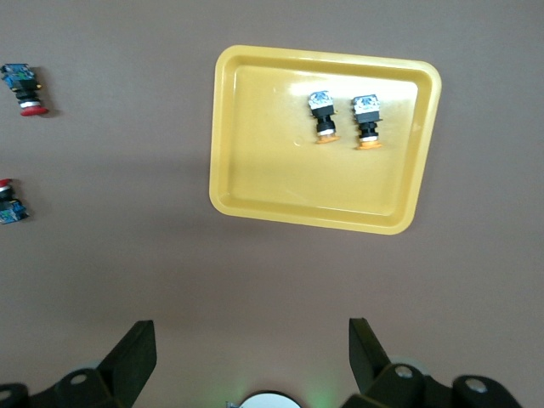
Measure the width of the yellow tray from the image. Answer in centimetres. Reply in plain English.
Answer:
Somewhere near 33.2 cm.
Could you estimate how far the yellow tray is from the camera in centimetres? Reply in plain English.
Answer:
Close to 55.7 cm.
